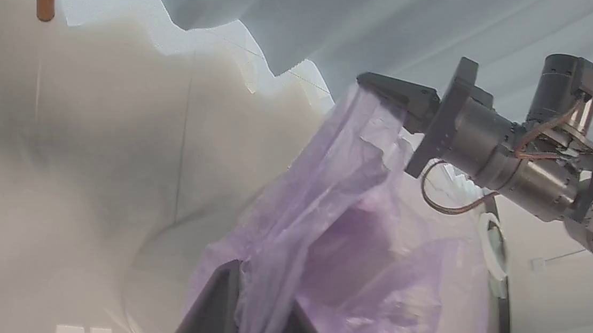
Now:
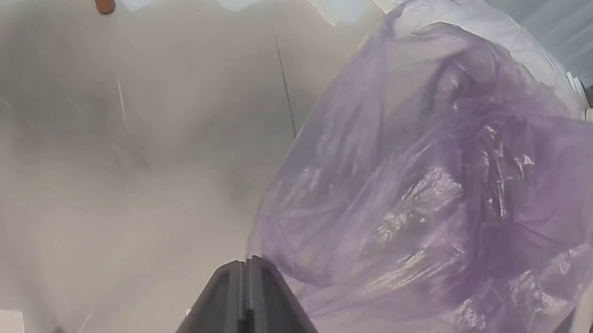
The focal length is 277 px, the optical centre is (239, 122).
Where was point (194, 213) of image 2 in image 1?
[66, 235]
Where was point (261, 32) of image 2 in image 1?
[179, 83]
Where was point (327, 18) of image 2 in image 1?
[245, 85]
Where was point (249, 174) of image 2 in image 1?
[126, 211]
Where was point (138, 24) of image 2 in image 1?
[70, 40]
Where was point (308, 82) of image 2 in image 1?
[207, 140]
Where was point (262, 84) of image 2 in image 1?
[163, 132]
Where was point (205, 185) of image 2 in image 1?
[83, 211]
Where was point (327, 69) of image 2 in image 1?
[229, 132]
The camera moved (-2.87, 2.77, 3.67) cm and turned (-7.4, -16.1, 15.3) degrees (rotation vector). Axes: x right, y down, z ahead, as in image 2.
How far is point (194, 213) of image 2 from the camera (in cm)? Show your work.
Match in image 1: (66, 235)
Lens distortion: too large to triangulate
Estimated depth ≈ 29.4 cm
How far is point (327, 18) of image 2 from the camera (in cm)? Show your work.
Match in image 1: (245, 85)
Lens distortion: too large to triangulate
Estimated depth ≈ 47.4 cm
